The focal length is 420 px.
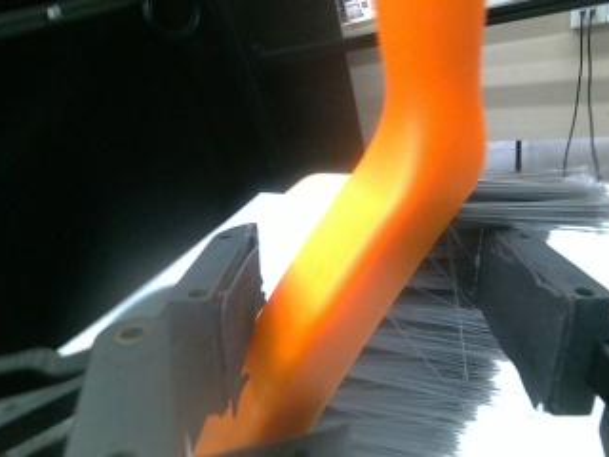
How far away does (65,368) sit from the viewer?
0.096m

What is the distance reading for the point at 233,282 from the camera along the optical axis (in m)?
0.082

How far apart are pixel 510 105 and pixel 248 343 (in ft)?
4.727

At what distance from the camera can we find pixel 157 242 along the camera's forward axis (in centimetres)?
127.9

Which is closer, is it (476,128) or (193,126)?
(476,128)

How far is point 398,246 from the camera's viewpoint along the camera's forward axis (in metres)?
0.080

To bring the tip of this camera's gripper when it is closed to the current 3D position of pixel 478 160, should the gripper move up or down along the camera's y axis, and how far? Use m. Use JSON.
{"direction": "up", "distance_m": 0.019}

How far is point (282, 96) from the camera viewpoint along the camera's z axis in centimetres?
137.3

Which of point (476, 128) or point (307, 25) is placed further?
point (307, 25)

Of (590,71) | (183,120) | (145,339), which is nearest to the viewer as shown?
(145,339)

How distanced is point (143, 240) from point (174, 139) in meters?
0.333

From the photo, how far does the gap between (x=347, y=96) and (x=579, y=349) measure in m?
1.278

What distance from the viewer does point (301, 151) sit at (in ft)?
4.780

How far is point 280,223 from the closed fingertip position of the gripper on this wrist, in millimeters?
390

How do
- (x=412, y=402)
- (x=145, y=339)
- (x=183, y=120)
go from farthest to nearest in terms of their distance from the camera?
1. (x=183, y=120)
2. (x=412, y=402)
3. (x=145, y=339)

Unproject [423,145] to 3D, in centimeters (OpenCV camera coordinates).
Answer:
(2.2, -1.5, 7.5)

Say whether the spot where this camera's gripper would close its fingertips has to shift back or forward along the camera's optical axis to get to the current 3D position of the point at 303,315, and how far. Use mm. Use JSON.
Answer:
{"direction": "back", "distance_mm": 27}

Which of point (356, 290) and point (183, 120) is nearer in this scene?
point (356, 290)

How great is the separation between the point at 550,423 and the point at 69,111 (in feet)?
4.037

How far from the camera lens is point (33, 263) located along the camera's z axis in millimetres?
1032

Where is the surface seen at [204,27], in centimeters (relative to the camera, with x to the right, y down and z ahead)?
(-32.9, -66.7, 139.1)

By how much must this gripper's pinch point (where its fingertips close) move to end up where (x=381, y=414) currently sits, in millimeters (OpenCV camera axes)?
(30, 106, 136)

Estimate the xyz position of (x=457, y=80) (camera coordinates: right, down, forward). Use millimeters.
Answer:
(28, -27, 73)

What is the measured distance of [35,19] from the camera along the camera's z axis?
1049mm

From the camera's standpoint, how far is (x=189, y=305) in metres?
0.073

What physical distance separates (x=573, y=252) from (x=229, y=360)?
12.49 inches

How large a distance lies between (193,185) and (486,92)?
3.306 ft
